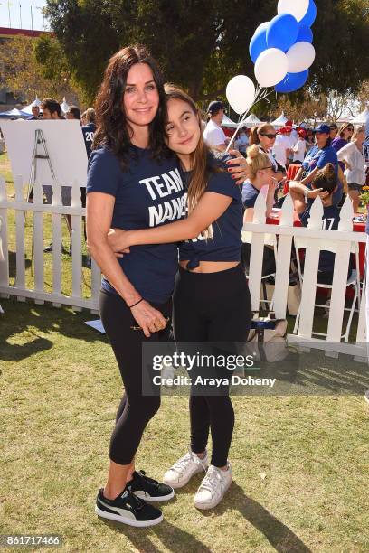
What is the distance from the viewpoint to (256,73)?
16.5 ft

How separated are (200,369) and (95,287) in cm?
289

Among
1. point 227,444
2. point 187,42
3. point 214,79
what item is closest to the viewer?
point 227,444

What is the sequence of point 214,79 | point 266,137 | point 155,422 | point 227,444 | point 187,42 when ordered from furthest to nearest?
point 214,79
point 187,42
point 266,137
point 155,422
point 227,444

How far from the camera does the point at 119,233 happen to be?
6.91ft

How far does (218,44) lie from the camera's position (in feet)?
75.8

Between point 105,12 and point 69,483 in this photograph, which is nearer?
point 69,483

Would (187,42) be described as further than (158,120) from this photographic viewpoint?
Yes

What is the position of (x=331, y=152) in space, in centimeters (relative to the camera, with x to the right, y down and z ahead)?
(198, -167, 716)

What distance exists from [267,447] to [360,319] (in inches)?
67.8

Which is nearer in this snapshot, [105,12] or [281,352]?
[281,352]

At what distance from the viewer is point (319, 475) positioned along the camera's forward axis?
2912mm

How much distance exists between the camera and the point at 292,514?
260 centimetres

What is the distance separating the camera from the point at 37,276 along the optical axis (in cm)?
557

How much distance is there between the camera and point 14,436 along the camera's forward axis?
10.5ft

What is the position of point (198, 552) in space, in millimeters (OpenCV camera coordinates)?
(62, 1218, 2346)

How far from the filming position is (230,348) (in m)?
2.47

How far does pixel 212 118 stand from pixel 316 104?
143ft

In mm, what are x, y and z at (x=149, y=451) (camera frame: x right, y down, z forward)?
(-203, 1019, 3098)

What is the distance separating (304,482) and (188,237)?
1.56 metres

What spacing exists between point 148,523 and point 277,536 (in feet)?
1.96

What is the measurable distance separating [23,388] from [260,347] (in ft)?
6.14

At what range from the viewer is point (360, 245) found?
200 inches
